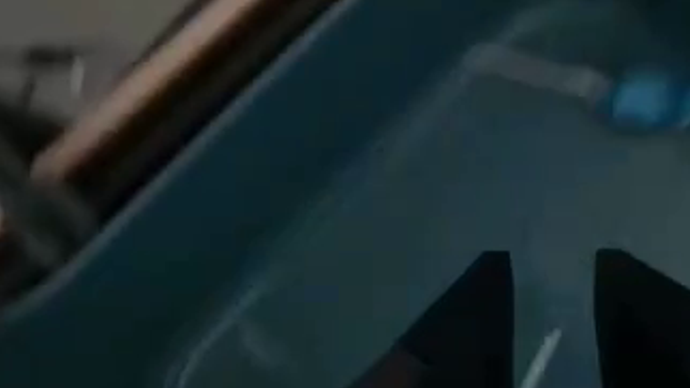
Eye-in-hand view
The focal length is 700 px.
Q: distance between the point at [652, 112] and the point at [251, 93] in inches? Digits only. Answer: 5.5
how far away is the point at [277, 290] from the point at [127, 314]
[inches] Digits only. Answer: 2.1
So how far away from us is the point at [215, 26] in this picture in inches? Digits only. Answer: 10.9
